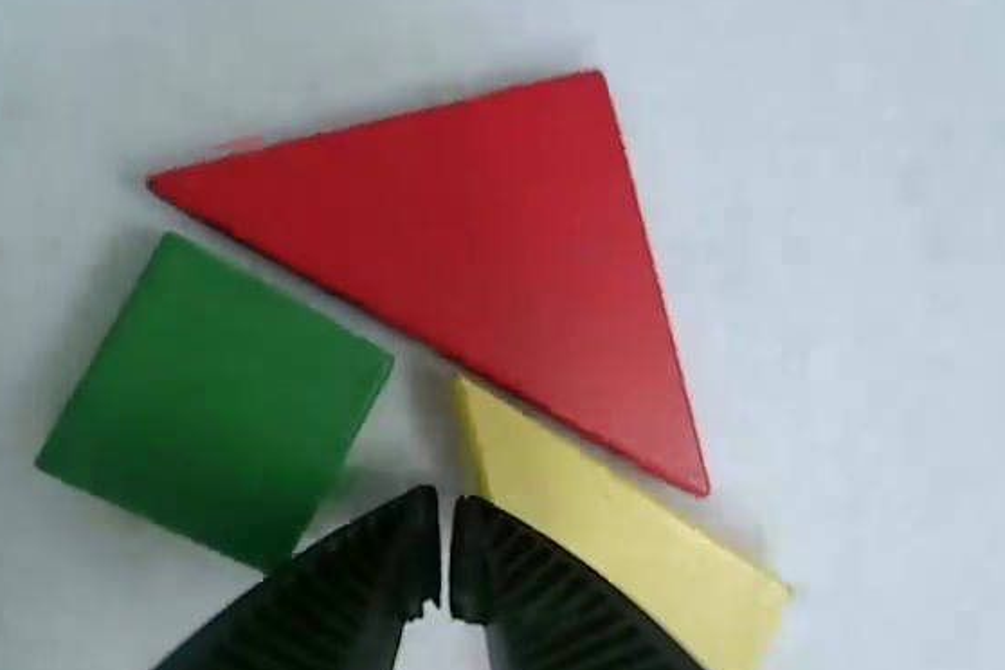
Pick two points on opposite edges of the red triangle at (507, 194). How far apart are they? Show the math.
Physical size ≈ 4.5 cm
Opposite edges: (425, 341), (577, 72)
Apparent size = √((577 - 425)² + (341 - 72)²) = 309 px
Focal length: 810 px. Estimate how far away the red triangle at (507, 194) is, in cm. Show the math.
Depth = focal length · physical size / apparent size = 810 · 4.5 / 309 = 11.8 cm
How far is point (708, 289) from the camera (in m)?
0.136
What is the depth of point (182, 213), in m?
0.114
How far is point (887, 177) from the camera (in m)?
0.143
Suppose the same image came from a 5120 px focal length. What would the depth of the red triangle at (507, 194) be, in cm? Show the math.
Depth = focal length · physical size / apparent size = 5120 · 4.5 / 309 = 74.6 cm
